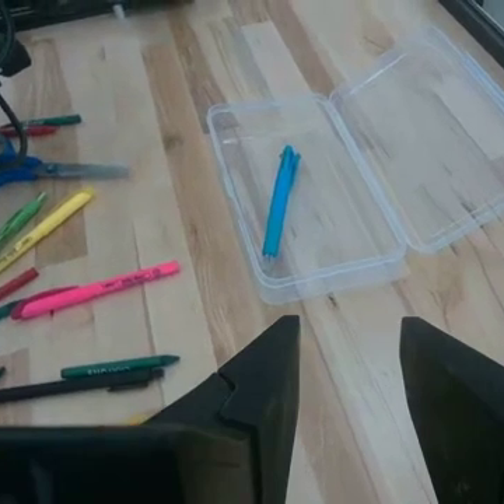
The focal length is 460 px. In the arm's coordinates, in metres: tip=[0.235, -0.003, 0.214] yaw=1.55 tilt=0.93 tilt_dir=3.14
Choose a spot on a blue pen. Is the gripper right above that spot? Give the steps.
Blue pen: at (279, 200)
Where the gripper would land: (329, 472)
Offset right in the picture ≈ -0.043 m
Offset up in the picture ≈ 0.228 m
Picture right, in the arm's axes = (cos(yaw), sin(yaw)) = (cos(1.55), sin(1.55)) = (0.021, 1.000)
Picture up, in the arm's axes = (-sin(yaw), cos(yaw)) = (-1.000, 0.021)
Move = offset right × picture right + offset up × picture up = -0.043 × (0.021, 1.000) + 0.228 × (-1.000, 0.021) = (-0.229, -0.038) m
Target = tip + move = (0.235, -0.003) + (-0.229, -0.038) = (0.006, -0.041) m
Distance to move = √((-0.229)² + (-0.038)²) = 0.232 m
Lined up (within 0.02 m)? 0.232 ≥ 0.02, so no
